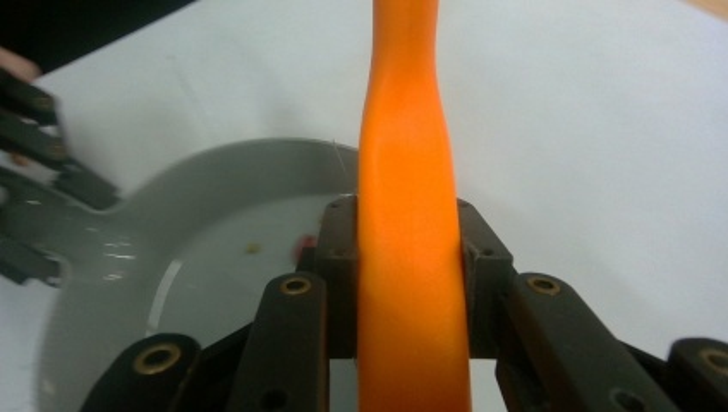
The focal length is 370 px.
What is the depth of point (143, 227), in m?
0.180
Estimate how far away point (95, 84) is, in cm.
28.0
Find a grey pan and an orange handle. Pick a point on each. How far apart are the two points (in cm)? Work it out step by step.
Grey pan: pixel (172, 258), depth: about 19.8 cm
Orange handle: pixel (412, 327), depth: about 7.5 cm
Difference across the image: about 11.2 cm
Depth difference = 19.8 - 7.5 = 12.3 cm
Straight-line distance = sqrt(difference across the image^2 + depth difference^2) = sqrt(11.2^2 + 12.3^2) = 16.6 cm
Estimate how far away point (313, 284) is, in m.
0.072
